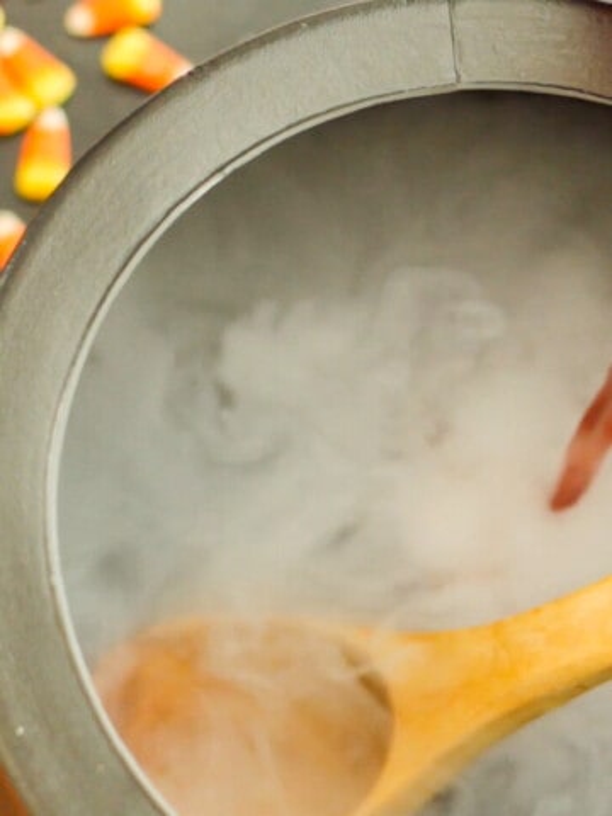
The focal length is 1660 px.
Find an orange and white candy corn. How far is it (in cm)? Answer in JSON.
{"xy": [43, 155], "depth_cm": 36.3}
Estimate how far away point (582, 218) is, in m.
0.338
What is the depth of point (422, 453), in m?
0.350
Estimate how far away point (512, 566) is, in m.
0.350
